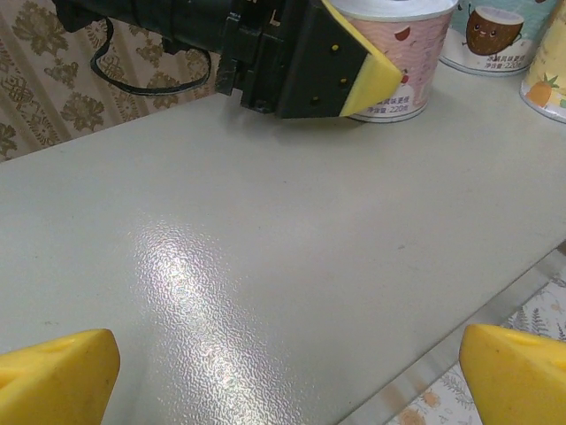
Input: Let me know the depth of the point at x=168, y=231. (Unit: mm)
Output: 163 mm
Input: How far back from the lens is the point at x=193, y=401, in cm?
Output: 11.3 cm
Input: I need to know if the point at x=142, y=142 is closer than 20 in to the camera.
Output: yes
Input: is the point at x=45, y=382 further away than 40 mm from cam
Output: yes
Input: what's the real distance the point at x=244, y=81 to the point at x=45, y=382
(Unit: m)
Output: 0.153 m
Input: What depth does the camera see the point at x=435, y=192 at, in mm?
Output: 177 mm
